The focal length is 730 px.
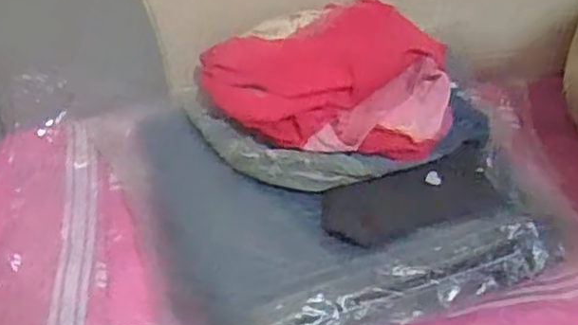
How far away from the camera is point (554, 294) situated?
21.24 inches

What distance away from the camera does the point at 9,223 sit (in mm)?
630

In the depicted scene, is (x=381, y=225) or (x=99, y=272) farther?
(x=99, y=272)

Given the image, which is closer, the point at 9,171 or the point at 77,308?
the point at 77,308

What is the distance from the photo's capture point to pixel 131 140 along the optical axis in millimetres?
656

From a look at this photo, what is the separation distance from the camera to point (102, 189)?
64.8 centimetres

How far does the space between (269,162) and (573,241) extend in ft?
0.784

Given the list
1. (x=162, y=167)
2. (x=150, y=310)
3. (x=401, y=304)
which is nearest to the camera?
(x=401, y=304)

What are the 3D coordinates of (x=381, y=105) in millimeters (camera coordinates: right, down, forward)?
(72, -44, 569)

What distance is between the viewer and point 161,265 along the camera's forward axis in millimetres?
577

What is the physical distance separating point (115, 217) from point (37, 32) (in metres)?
0.199

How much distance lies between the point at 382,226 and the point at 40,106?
1.138ft

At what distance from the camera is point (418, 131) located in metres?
0.569

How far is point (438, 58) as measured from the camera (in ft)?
1.900

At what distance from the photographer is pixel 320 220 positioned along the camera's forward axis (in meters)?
0.547

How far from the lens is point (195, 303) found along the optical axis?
1.757 feet

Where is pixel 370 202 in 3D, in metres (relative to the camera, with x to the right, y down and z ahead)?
(0.063, 0.031, 0.558)

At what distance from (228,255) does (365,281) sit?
10.6 centimetres

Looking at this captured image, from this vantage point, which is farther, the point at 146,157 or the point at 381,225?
the point at 146,157

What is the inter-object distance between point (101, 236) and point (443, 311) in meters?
0.293

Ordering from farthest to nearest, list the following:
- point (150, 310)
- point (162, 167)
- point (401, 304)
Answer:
point (162, 167)
point (150, 310)
point (401, 304)

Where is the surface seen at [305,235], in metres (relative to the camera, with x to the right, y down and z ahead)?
(0.012, 0.054, 0.533)

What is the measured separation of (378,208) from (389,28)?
14.5 cm
